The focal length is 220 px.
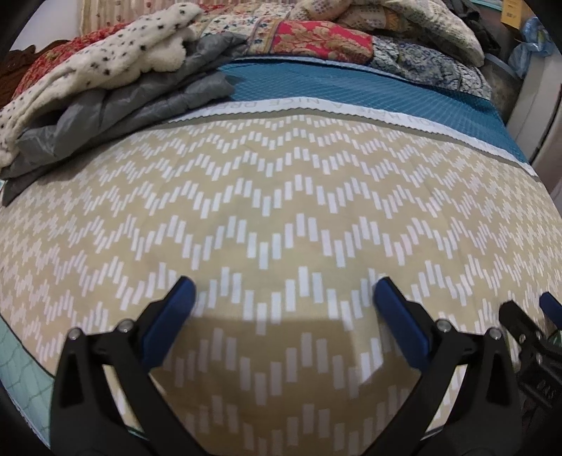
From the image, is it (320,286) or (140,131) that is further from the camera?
(140,131)

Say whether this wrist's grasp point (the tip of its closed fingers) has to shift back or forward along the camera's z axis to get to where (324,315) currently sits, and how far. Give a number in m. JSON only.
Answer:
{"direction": "back", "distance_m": 0.035}

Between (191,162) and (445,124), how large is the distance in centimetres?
41.5

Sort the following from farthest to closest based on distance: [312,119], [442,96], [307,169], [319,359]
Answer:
[442,96]
[312,119]
[307,169]
[319,359]

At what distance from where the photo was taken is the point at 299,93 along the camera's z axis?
0.287 metres

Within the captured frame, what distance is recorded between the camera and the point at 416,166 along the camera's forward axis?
17.8 cm

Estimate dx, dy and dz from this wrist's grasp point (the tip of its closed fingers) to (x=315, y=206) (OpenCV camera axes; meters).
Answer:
(0.021, -0.047, 0.009)

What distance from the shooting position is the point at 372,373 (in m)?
0.077

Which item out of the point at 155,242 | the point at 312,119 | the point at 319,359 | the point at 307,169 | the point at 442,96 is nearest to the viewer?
the point at 319,359

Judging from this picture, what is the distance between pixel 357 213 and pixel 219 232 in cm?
8.8

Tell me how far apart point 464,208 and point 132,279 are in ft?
0.839

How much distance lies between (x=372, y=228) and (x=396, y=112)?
0.880 feet

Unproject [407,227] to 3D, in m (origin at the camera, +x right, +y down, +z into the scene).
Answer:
(0.084, 0.002, 0.131)

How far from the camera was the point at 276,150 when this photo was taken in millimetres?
181

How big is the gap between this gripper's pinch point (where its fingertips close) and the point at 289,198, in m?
0.055

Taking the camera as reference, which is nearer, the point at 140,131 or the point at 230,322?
the point at 230,322

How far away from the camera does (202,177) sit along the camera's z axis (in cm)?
15.7

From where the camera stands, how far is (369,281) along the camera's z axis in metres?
0.107

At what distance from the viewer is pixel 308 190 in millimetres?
149

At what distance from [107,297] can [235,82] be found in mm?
380

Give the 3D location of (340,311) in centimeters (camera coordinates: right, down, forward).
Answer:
(2.8, 4.2, 9.7)

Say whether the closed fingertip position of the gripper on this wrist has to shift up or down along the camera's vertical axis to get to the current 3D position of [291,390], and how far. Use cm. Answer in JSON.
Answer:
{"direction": "down", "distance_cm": 3.6}

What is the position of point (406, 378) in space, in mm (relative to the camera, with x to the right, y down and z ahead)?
(59, 74, 72)

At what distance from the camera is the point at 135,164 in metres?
0.173

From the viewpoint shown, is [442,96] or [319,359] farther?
[442,96]

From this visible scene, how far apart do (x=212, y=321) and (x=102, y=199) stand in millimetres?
151

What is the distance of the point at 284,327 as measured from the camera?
0.301 feet
